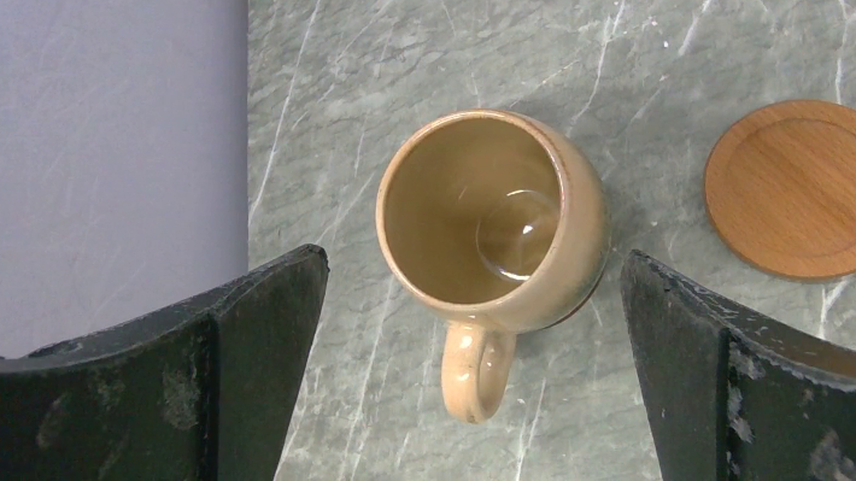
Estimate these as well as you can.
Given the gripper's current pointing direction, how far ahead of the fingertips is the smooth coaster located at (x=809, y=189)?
Approx. 8.1 cm
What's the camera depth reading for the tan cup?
Approx. 28.6 cm
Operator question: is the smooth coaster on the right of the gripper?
Yep
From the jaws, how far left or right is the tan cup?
Right: 0.4 cm
